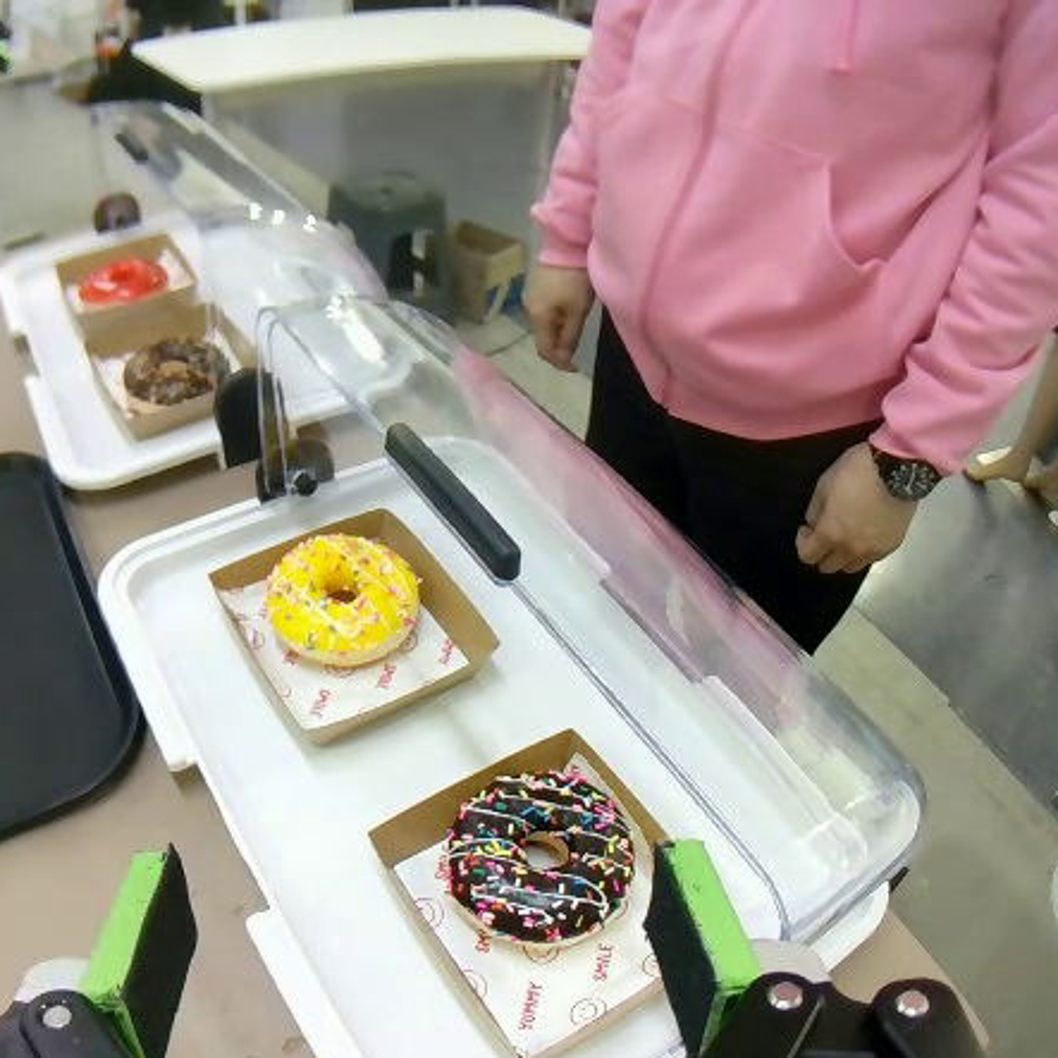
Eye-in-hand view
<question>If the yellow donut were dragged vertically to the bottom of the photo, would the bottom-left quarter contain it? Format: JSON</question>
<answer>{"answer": "yes"}</answer>
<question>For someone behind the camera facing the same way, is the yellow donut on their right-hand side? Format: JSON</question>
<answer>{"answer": "no"}</answer>
